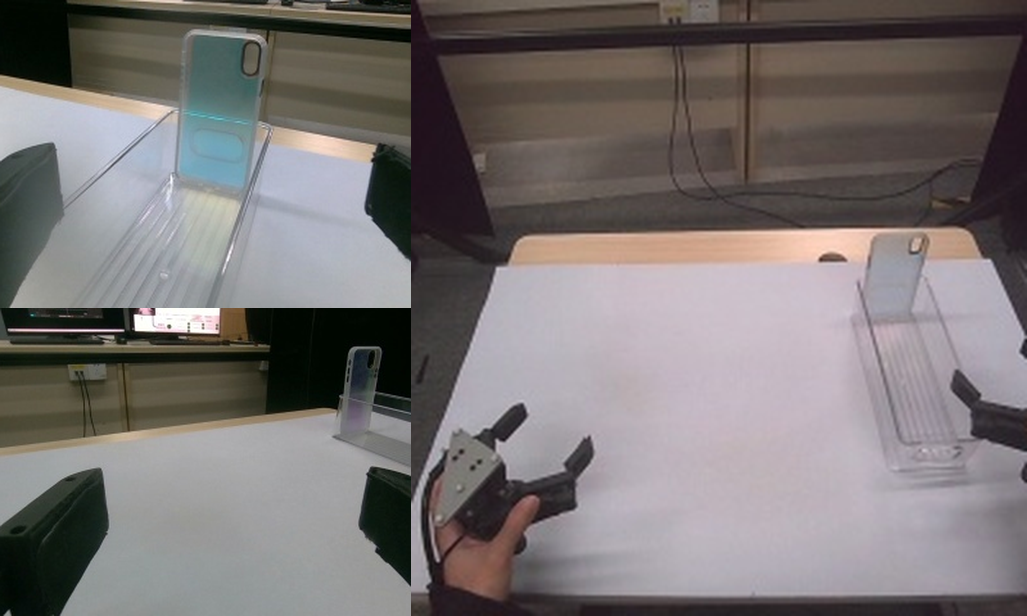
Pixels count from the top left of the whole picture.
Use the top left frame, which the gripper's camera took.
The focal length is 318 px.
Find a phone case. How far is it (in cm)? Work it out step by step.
Pixel: (223, 114)
Opposite edges: (213, 187), (226, 33)
Size in the image = sqrt((226 - 213)^2 + (187 - 33)^2) = 155 px
True size ≈ 14.8 cm
Depth = focal length * true size / size in the image = 318 * 14.8 / 155 = 30.4 cm
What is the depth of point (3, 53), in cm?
113.0
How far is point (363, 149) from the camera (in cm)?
44.0
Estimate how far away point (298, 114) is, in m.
1.51
